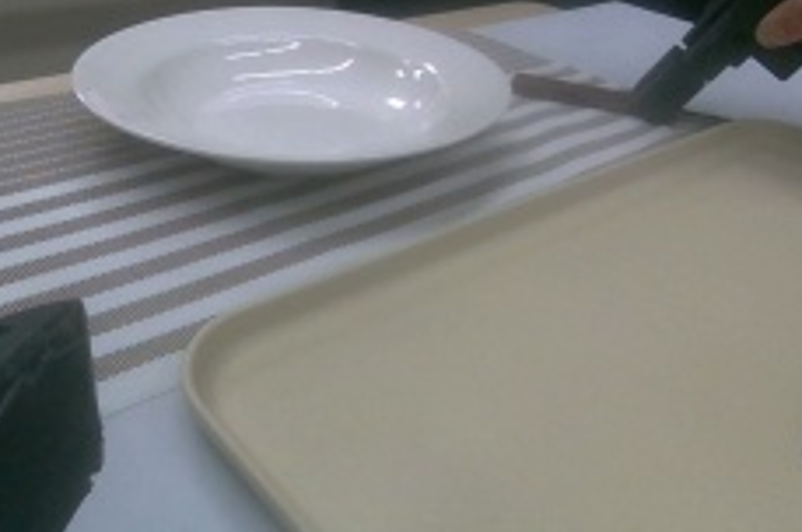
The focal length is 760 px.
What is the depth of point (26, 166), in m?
0.35
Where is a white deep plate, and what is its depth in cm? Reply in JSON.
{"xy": [264, 89], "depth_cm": 42.2}
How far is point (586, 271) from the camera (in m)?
0.30
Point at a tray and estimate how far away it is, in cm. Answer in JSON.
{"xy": [506, 411], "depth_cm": 23.2}
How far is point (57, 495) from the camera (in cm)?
8.1
